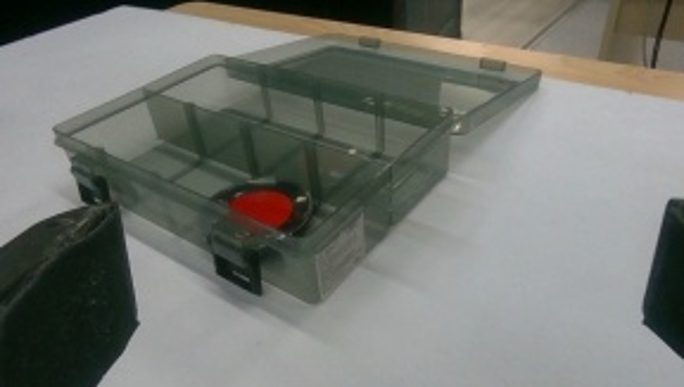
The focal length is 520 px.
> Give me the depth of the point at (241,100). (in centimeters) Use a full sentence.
The camera sees the point at (241,100) at a depth of 38.9cm.
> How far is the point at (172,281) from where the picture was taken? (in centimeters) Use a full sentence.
From the lens, the point at (172,281) is about 25.1cm away.
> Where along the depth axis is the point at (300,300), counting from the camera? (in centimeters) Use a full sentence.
The point at (300,300) has a depth from the camera of 23.2cm.
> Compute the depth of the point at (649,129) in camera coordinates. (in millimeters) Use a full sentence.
The camera is separated from the point at (649,129) by 326mm.
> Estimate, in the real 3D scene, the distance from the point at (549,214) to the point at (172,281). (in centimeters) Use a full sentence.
Measured in 3D, the distance from the point at (549,214) to the point at (172,281) is 19.4cm.
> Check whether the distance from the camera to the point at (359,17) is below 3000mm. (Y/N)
Y
